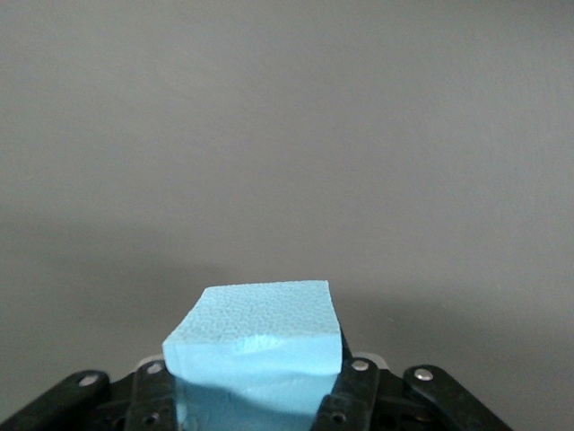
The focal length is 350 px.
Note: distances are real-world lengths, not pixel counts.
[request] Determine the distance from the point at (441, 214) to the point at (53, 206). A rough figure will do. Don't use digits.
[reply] thirty-six centimetres
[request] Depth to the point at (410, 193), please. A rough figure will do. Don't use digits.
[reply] thirty-one centimetres
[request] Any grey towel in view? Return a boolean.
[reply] false
